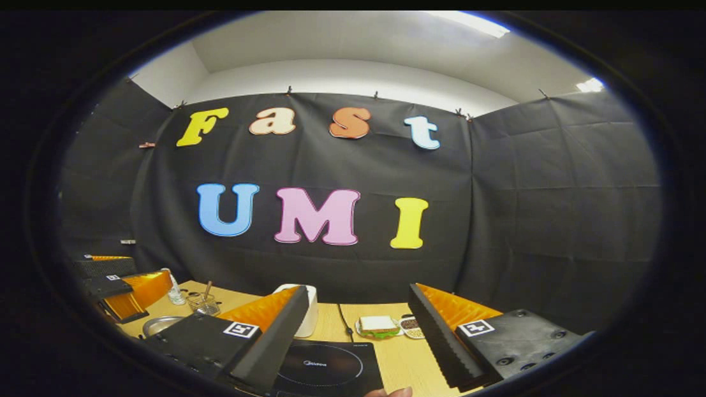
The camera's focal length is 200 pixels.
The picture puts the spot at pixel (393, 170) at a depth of 0.84 m.
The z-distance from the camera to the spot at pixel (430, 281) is 0.80 m.
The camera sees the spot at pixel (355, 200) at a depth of 0.81 m.
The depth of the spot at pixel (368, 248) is 0.79 m.
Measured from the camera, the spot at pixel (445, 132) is 0.90 m away.
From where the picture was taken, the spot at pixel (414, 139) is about 0.87 m away.
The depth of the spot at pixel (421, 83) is 0.95 m.
